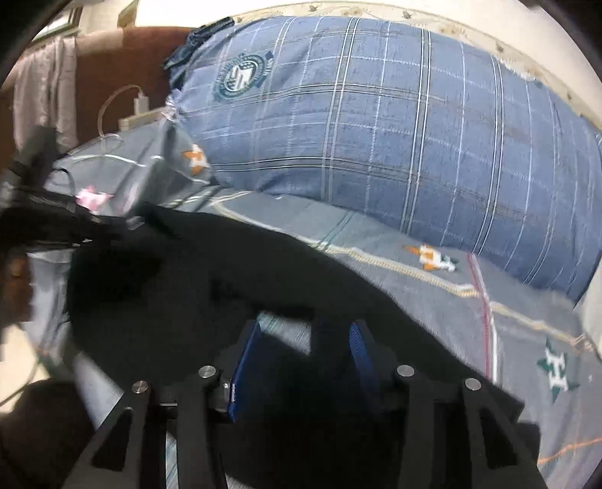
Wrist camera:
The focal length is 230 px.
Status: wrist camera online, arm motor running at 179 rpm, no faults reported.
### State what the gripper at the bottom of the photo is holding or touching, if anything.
Its fingers are apart over the black fabric, and it isn't clear whether they are touching it.

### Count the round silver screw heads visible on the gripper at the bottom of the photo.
There are four round silver screw heads.

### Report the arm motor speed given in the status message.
179 rpm

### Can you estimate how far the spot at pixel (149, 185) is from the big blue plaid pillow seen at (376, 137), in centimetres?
42.7cm

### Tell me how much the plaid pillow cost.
I can't tell the pillow's price from a photo.

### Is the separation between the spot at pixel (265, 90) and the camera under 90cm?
yep

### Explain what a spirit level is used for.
A spirit level is used to check whether a surface is perfectly horizontal or vertical.

